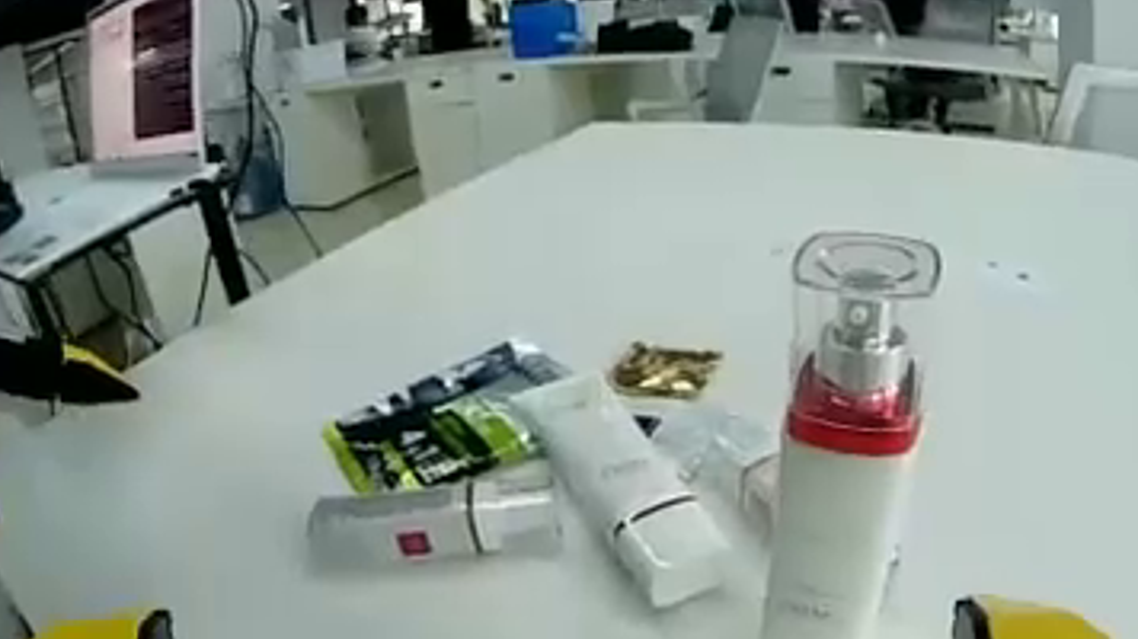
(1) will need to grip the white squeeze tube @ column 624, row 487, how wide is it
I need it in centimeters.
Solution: The white squeeze tube @ column 624, row 487: about 4.4 centimetres.
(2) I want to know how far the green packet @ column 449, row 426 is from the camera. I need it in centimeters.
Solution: The camera is 40.7 centimetres from the green packet @ column 449, row 426.
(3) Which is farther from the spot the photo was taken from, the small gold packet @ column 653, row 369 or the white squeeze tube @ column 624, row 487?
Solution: The small gold packet lies farther out.
